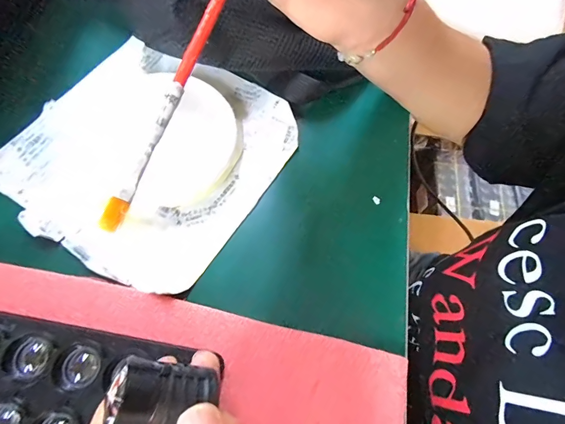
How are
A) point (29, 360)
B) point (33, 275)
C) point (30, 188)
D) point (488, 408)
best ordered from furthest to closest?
point (30, 188) → point (33, 275) → point (488, 408) → point (29, 360)

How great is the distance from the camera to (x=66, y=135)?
0.932 feet

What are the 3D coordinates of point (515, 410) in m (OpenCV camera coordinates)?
(0.136, 0.116, 0.197)

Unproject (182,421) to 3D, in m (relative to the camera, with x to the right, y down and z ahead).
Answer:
(-0.031, 0.065, 0.105)

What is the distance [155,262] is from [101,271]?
0.038 metres

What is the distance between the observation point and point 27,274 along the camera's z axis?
231 mm

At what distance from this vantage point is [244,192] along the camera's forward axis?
27.0cm

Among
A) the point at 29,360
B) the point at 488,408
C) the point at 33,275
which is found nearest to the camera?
the point at 29,360

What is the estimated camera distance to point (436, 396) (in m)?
0.247

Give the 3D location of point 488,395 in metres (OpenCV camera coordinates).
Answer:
(0.130, 0.115, 0.213)

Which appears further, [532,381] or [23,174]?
[23,174]

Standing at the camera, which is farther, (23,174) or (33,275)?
(23,174)

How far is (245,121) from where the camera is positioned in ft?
0.968

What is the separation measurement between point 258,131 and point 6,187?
201 millimetres

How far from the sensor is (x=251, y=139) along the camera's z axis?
289 mm

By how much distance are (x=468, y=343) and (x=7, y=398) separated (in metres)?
0.283

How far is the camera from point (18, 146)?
0.275 m

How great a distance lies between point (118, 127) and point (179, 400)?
0.249 metres

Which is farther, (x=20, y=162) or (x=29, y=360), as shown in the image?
(x=20, y=162)

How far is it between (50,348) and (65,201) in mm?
121

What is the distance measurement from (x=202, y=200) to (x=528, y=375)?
0.242m

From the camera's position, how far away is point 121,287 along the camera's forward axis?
23.2cm

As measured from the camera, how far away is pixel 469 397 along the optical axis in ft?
0.730
